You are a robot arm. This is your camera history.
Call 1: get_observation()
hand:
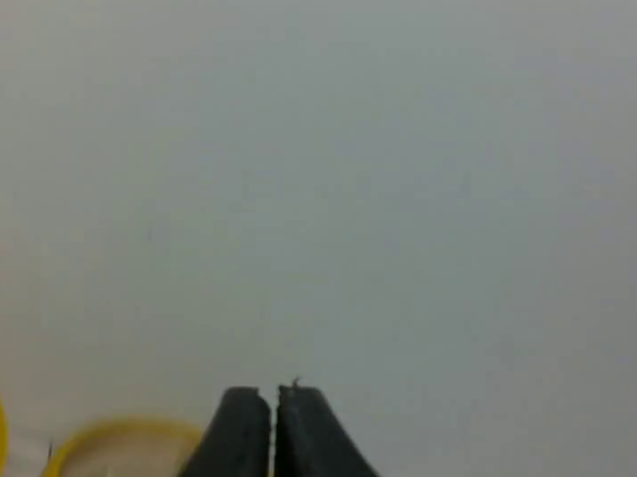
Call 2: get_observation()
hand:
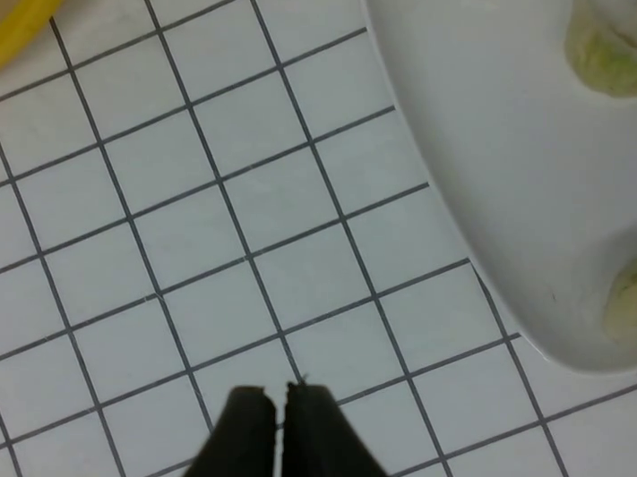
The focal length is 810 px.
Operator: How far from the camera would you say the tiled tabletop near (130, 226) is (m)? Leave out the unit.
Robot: 0.388
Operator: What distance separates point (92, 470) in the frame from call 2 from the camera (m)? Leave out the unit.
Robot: 0.380
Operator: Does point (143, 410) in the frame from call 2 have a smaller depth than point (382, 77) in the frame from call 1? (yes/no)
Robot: Yes.
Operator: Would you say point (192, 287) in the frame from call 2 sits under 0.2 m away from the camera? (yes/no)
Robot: No.
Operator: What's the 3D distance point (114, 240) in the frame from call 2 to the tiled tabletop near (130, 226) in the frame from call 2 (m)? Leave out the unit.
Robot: 0.010
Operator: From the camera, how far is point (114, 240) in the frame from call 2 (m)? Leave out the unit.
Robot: 0.388
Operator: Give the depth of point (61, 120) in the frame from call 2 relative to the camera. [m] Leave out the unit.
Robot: 0.392
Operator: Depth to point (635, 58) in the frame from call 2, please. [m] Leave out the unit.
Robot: 0.355
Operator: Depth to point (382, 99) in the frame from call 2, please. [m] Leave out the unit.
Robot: 0.388
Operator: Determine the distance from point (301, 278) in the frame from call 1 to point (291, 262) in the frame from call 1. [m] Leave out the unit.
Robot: 0.017
